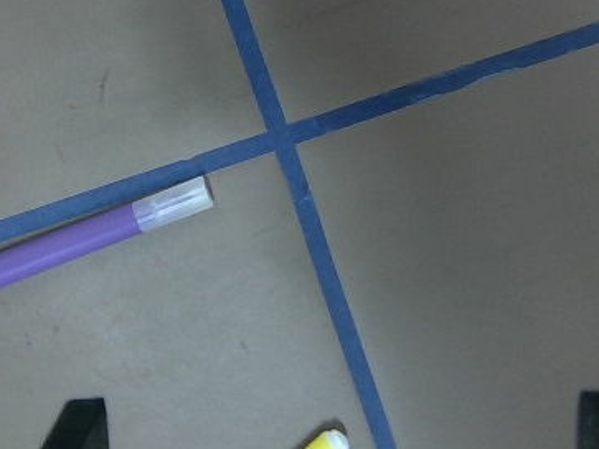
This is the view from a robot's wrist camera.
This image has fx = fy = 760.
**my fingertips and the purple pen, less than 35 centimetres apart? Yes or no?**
yes

